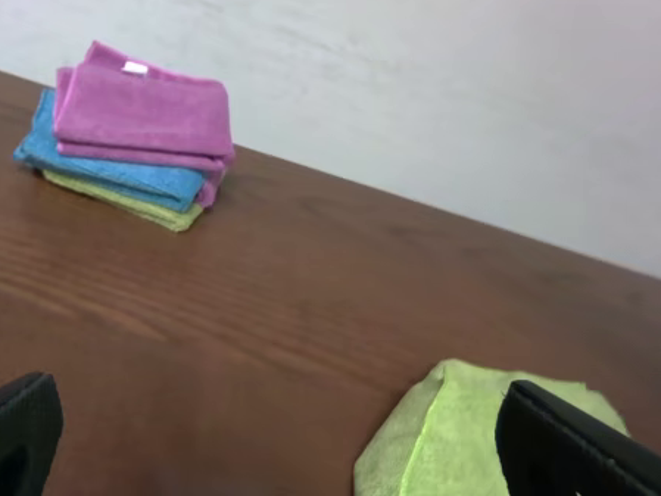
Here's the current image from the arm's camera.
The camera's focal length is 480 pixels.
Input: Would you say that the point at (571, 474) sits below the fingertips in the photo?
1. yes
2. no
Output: 1
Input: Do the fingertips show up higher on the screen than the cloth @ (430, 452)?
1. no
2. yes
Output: 2
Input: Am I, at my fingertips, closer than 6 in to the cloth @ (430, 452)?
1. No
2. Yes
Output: 1
